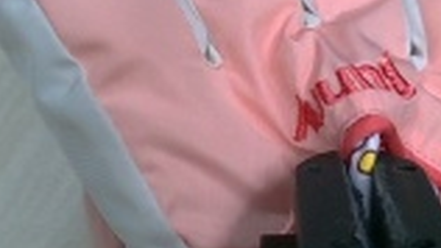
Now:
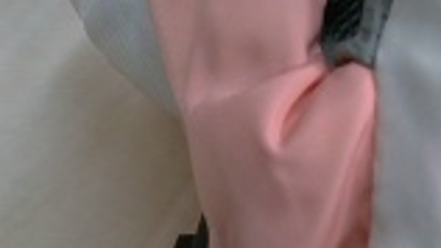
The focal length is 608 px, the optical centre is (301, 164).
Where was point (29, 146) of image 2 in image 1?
out of view
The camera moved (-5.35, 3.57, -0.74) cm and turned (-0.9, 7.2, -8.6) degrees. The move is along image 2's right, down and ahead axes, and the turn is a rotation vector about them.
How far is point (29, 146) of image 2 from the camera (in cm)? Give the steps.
Match in image 1: out of view, so can't triangulate
Depth by eye: about 16.5 cm
